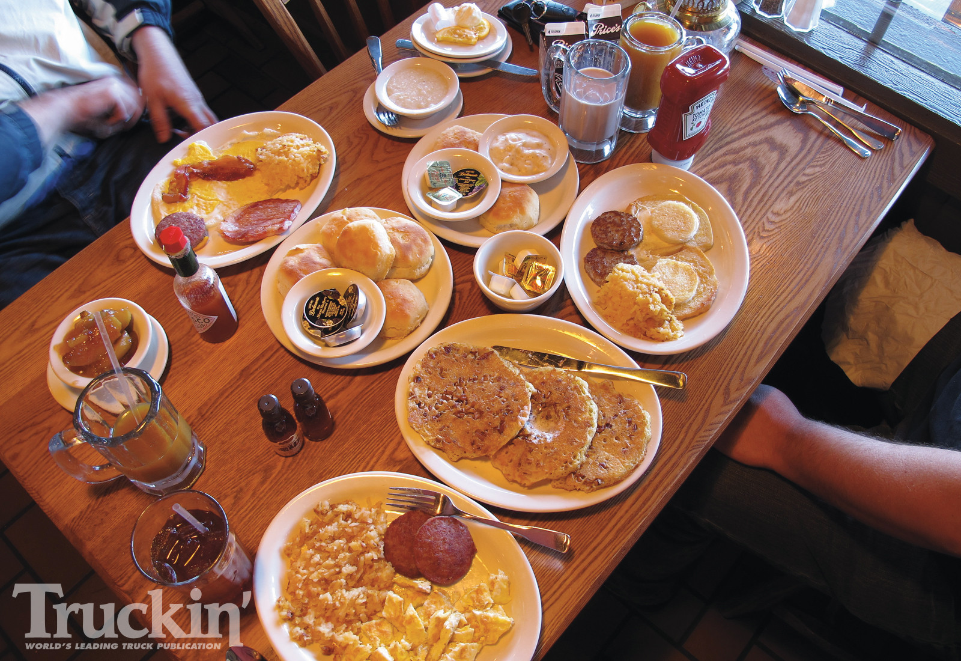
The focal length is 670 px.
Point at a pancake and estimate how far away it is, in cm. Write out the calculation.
Location: (467, 399)
Edge pixels: (408, 385), (528, 415)
Size in the image = sqrt((528 - 408)**2 + (415 - 385)**2) = 124 px
Physical size ~ 12.7 cm
Distance = focal length * physical size / size in the image = 670 * 12.7 / 124 = 68.6 cm
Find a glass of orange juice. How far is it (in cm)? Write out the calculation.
Location: (130, 436)
Edge pixels: (74, 415), (203, 461)
Size in the image = sqrt((203 - 74)**2 + (461 - 415)**2) = 137 px
Physical size ~ 13.2 cm
Distance = focal length * physical size / size in the image = 670 * 13.2 / 137 = 64.6 cm
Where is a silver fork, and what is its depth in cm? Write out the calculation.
Location: (451, 509)
Edge pixels: (387, 494), (570, 544)
Size in the image = sqrt((570 - 387)**2 + (544 - 494)**2) = 190 px
Physical size ~ 17.9 cm
Distance = focal length * physical size / size in the image = 670 * 17.9 / 190 = 63.1 cm
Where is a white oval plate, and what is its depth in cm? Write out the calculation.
Location: (531, 339)
Edge pixels: (403, 439), (650, 385)
Size in the image = sqrt((650 - 403)**2 + (439 - 385)**2) = 253 px
Physical size ~ 26.2 cm
Distance = focal length * physical size / size in the image = 670 * 26.2 / 253 = 69.4 cm
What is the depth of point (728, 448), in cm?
83.9
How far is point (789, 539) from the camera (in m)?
0.783
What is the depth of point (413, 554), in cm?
61.8
